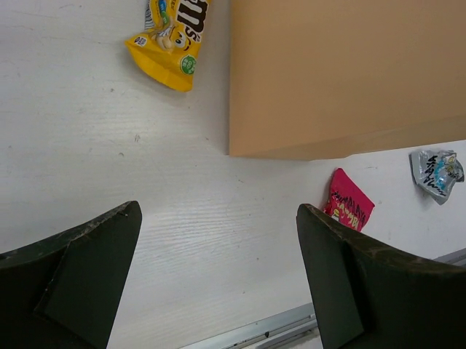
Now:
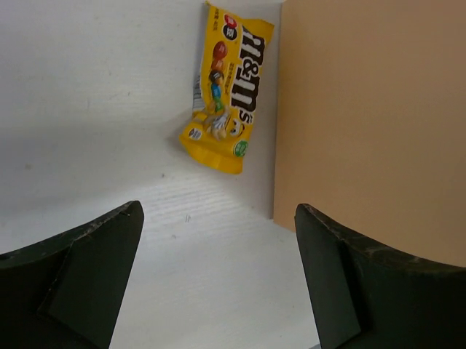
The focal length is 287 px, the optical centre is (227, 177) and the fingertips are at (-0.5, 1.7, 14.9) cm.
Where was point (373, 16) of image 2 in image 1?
out of view
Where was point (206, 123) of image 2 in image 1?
[152, 33]
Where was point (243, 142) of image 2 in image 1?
[190, 58]
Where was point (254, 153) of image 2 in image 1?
[204, 80]
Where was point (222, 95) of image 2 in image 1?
[168, 8]
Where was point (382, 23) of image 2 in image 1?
out of view
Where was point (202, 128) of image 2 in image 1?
[147, 36]
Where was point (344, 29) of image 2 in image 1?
out of view
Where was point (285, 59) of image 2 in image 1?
out of view
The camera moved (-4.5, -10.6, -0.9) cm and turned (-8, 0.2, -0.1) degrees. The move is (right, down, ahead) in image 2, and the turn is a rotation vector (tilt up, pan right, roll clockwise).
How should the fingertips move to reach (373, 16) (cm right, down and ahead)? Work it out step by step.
In image 1: out of view, so can't triangulate
Depth ~ 17.5 cm
Right of the camera ~ 9.1 cm
Down from the camera ~ -10.0 cm
From the fingertips = (right, down, depth) - fingertips = (9.1, -10.0, 17.5) - (-0.5, 1.7, 14.9) = (9.6, -11.7, 2.6) cm
Would the fingertips close on that exact spot? no
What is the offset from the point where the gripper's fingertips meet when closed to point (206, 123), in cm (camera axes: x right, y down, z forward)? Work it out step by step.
In image 1: (152, 33)
Lens distortion: small
Corrected for the turn = (152, 33) rotated by (8, -0.2, 0.1) degrees = (145, -22)
Disparity in y = -22 - 123 = -145 px
Pixels from centre = -22 - 177 = -199 px
Depth = (focal length * move down - pixels from centre * move ahead) / disparity = (287 * (-10.6) - (-199) * (-0.9)) / (-145) = (-3042.2 - 179.1) / (-145) = -3221.3 / (-145) = 22.2 cm
Right of the camera = (x - centre x) * depth / focal length = (206 - 227) * 22.2 / 287 = -1.6 cm
Down from the camera = (y - centre y) * depth / focal length = (123 - 177) * 22.2 / 287 = -4.2 cm
From the fingertips = (right, down, depth) - fingertips = (-1.6, -4.2, 22.2) - (-0.5, 1.7, 14.9) = (-1.1, -5.9, 7.3) cm
Would the fingertips close on that exact spot? no
